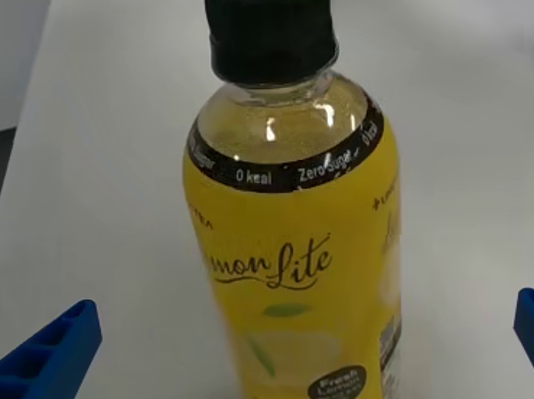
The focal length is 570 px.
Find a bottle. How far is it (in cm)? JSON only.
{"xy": [293, 258], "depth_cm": 14.5}
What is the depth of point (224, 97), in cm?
14.7
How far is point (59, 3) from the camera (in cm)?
70.8
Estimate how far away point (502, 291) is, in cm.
30.2
